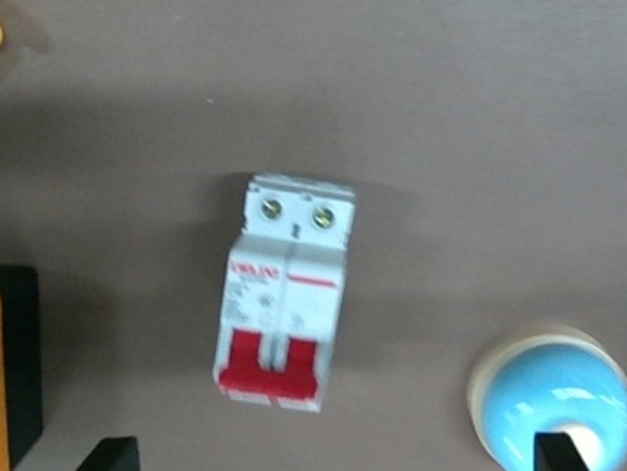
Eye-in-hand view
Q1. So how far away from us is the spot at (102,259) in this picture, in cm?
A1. 29.1

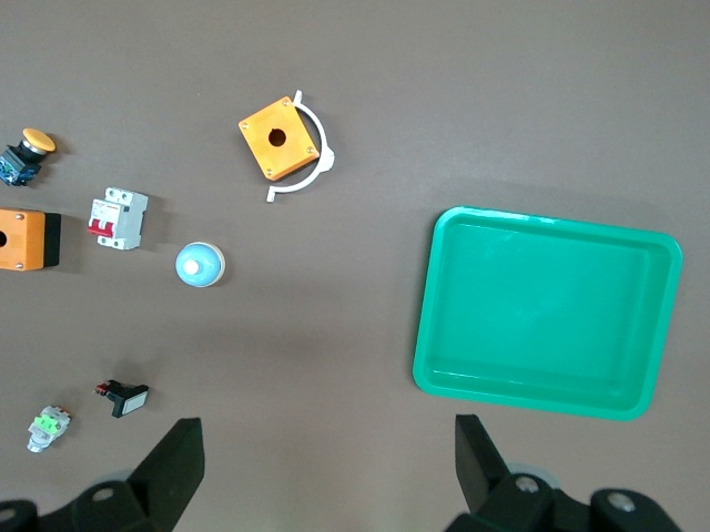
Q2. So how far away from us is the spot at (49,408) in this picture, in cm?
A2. 62.8

